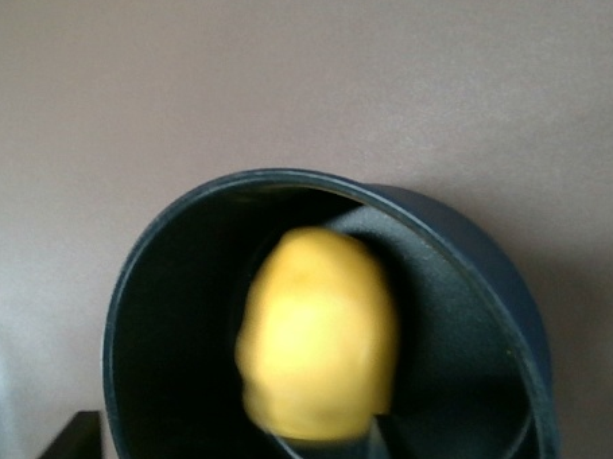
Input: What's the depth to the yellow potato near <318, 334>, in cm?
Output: Approx. 20.1 cm
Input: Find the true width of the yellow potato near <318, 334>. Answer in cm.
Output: Approx. 6.7 cm
